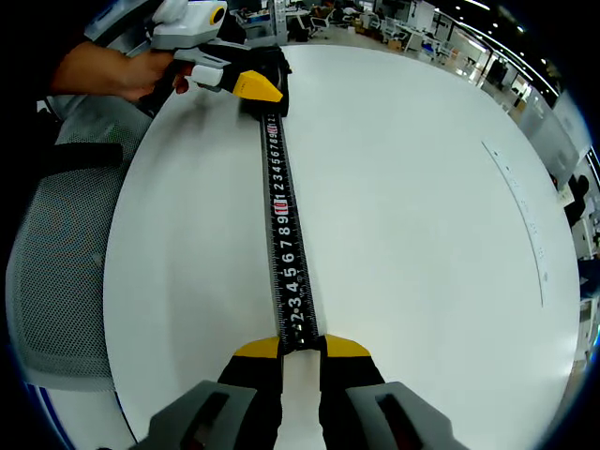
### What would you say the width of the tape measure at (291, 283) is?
The real-world width of the tape measure at (291, 283) is close to 2.2 centimeters.

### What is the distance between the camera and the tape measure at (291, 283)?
Judging by eye, the tape measure at (291, 283) is 11.9 centimeters from the camera.

